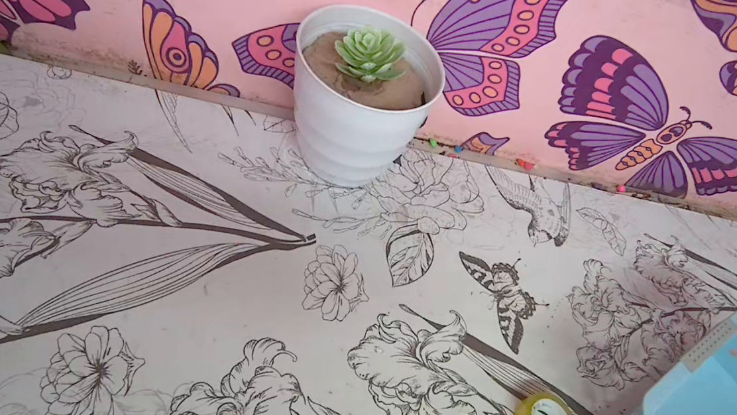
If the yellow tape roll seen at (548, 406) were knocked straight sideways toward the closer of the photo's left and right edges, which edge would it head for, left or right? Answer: right
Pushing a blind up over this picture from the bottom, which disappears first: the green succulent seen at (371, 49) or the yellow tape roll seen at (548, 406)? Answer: the yellow tape roll
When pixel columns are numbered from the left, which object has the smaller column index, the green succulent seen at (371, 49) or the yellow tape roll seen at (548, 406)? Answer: the green succulent
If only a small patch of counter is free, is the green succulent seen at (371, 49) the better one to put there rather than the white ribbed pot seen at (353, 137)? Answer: yes
